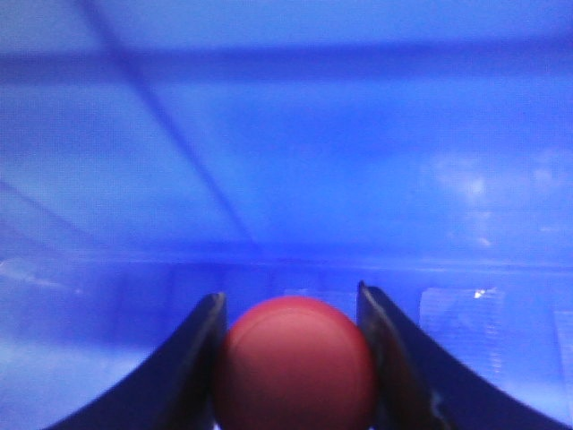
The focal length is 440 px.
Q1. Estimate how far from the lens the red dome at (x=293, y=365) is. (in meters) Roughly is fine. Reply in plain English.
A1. The distance between the lens and the red dome at (x=293, y=365) is 0.09 meters.

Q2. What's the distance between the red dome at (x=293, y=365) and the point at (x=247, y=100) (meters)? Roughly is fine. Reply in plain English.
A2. Straight-line distance, the red dome at (x=293, y=365) to the point at (x=247, y=100): 0.06 meters.

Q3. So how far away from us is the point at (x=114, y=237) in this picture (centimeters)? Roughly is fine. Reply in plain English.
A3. The range from the camera to the point at (x=114, y=237) is 18 centimeters.

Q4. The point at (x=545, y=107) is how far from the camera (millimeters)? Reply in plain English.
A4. From the viewpoint of this photo, the point at (x=545, y=107) is 85 millimeters away.

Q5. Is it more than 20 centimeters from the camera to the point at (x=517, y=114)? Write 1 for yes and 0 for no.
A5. 0

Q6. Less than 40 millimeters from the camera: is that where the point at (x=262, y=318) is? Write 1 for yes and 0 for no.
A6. 0

